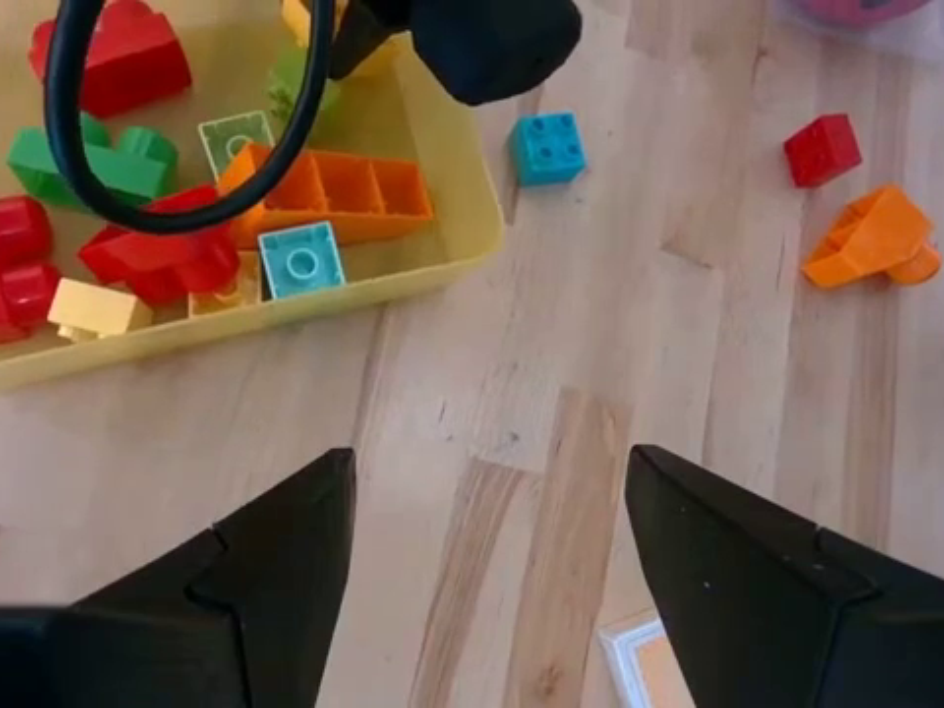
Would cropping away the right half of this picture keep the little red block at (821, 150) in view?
no
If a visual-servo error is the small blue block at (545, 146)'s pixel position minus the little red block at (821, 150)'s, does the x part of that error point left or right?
left
